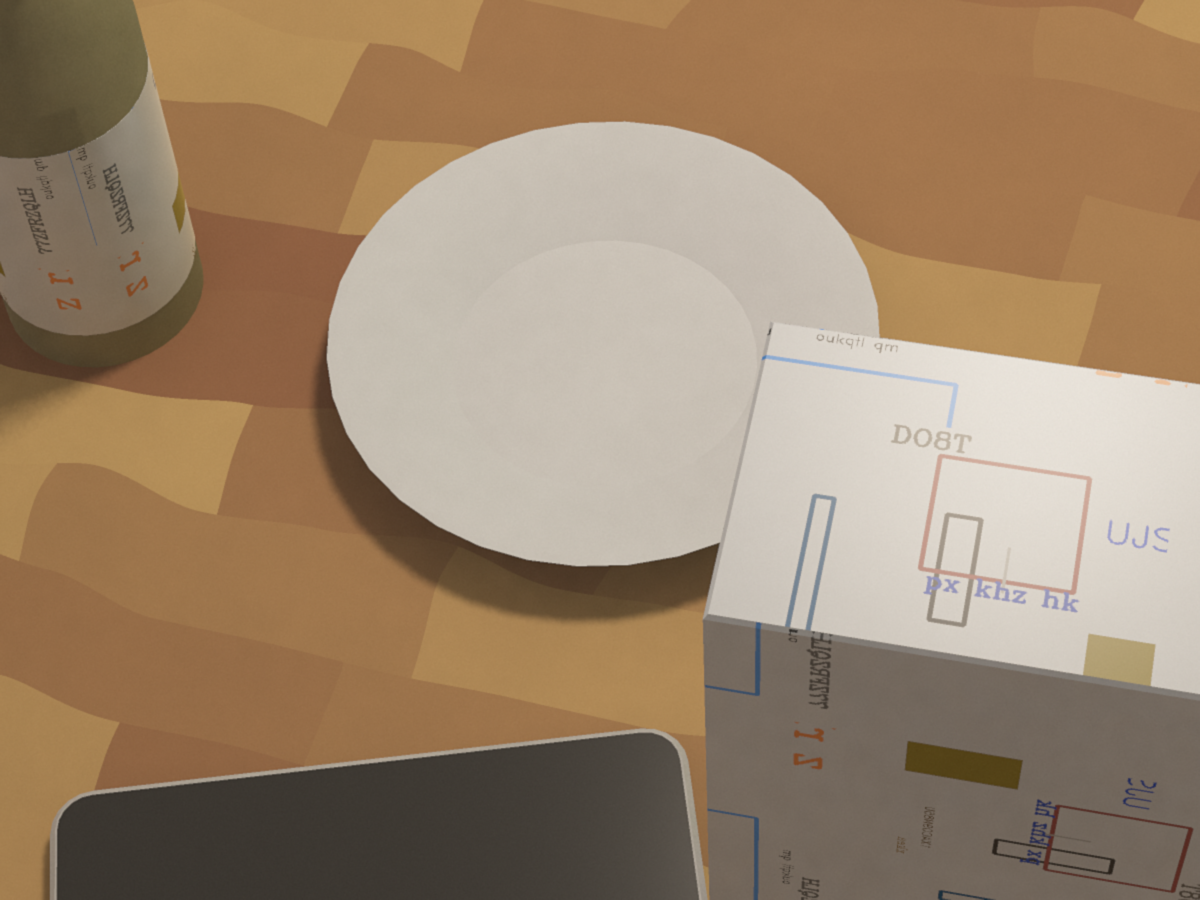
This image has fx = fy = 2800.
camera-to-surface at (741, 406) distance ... 0.756 m
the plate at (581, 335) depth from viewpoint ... 0.772 m
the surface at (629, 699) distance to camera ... 0.712 m
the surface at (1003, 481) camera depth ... 0.488 m
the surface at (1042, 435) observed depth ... 0.493 m
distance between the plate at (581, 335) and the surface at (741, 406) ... 0.050 m
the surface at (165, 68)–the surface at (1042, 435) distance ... 0.420 m
